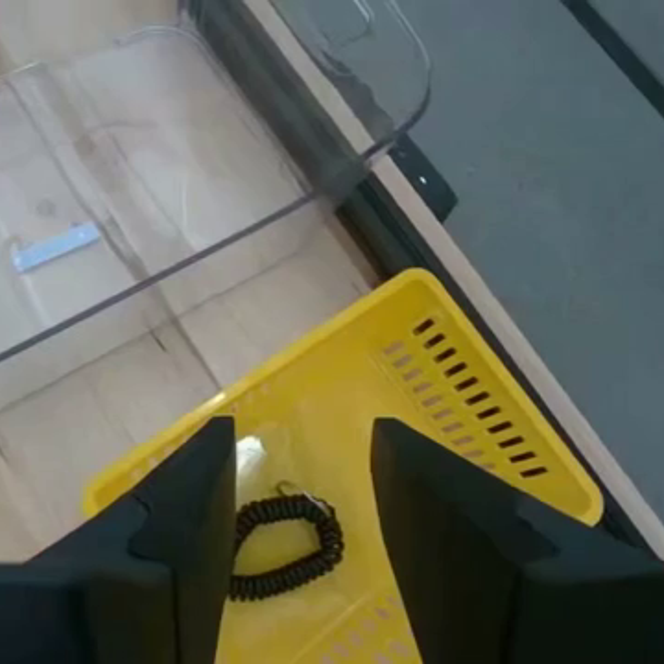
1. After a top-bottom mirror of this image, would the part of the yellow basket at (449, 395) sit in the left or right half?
Right
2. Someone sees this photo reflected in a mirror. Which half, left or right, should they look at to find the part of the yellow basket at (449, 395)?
Left
